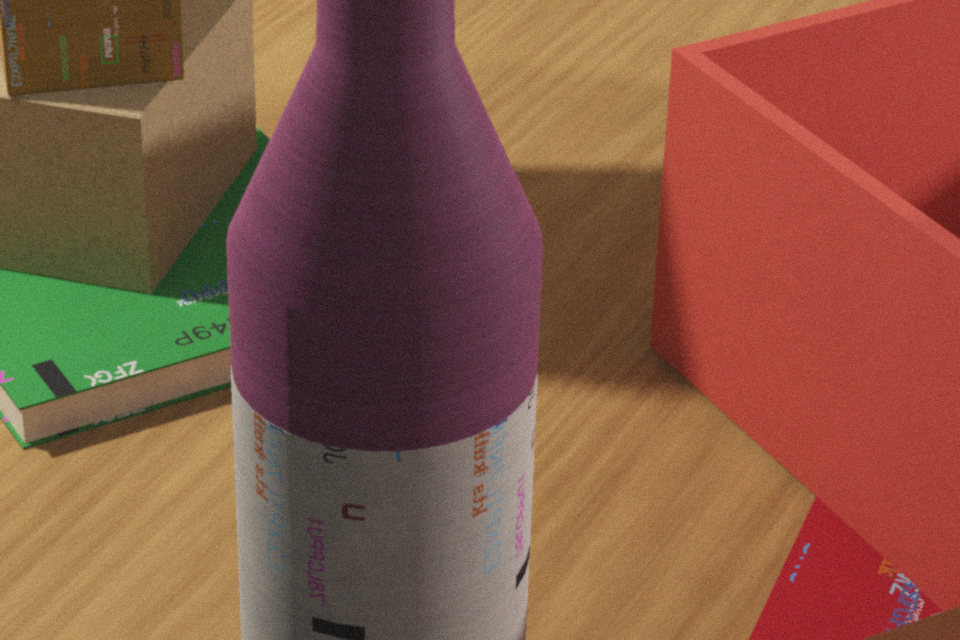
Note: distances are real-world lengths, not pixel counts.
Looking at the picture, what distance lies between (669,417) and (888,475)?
0.339 feet

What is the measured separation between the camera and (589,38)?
3.572 feet

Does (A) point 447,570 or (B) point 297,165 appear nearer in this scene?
(B) point 297,165

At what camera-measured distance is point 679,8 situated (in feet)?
3.666

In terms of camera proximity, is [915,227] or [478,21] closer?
[915,227]

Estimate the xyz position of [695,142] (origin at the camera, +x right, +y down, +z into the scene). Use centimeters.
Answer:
(7.3, -6.0, 81.1)

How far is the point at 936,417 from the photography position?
0.730m

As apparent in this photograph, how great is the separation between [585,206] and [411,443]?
0.408 m

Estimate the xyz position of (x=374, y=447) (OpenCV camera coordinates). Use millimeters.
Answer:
(-25, 30, 565)

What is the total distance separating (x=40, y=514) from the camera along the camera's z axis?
0.786 metres

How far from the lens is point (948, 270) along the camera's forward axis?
706 mm

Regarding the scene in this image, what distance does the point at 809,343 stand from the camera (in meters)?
0.781

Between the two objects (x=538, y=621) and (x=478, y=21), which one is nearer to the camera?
(x=538, y=621)

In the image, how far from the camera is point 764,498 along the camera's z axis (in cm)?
80.3

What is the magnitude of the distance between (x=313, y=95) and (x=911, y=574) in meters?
0.309

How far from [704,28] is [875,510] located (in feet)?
1.254

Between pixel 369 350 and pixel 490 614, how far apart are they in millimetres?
93

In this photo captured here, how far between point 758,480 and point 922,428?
8.7 centimetres

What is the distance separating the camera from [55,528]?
78.0 cm

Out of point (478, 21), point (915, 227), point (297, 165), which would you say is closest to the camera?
point (297, 165)

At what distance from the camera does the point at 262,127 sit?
39.81 inches

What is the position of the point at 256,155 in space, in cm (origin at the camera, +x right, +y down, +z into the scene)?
(-8.9, -6.5, 95.5)

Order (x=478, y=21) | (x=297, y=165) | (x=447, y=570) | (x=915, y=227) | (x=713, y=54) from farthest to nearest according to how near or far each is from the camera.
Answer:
(x=478, y=21)
(x=713, y=54)
(x=915, y=227)
(x=447, y=570)
(x=297, y=165)
